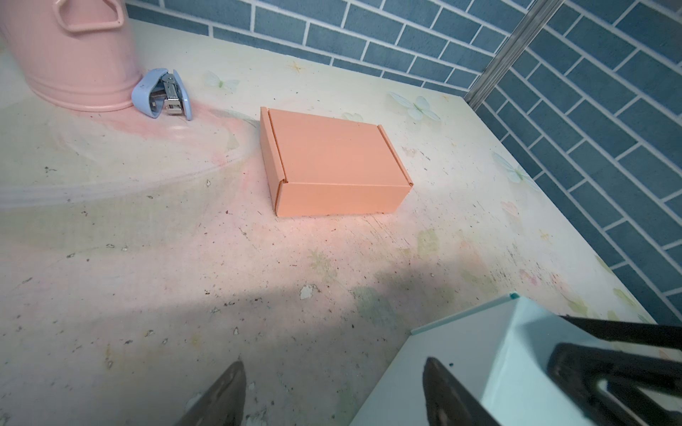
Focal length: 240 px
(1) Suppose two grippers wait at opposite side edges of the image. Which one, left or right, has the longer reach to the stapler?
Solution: Right.
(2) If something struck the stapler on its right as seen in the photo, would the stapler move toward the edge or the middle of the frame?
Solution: The edge.
